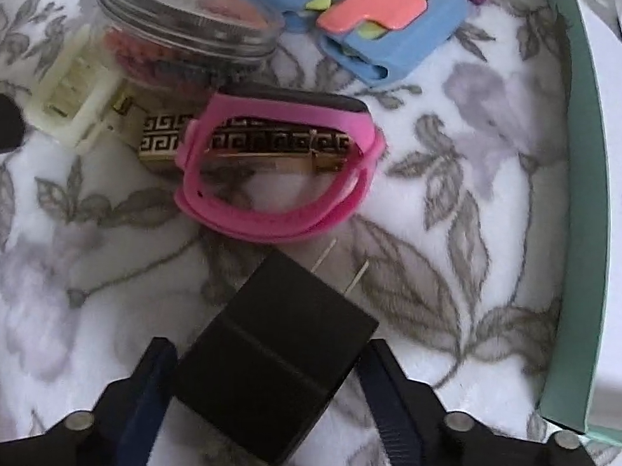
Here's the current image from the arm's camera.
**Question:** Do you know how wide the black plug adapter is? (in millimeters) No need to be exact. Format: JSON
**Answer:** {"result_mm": 39}

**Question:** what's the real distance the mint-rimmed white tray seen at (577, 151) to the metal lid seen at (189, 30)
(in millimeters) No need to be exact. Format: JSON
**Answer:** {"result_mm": 148}

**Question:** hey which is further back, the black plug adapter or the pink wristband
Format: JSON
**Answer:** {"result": "pink wristband"}

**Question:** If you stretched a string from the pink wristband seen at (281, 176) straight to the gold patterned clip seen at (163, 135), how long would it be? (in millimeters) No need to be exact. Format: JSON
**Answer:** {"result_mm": 46}

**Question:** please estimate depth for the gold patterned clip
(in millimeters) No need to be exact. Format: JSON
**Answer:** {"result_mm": 138}

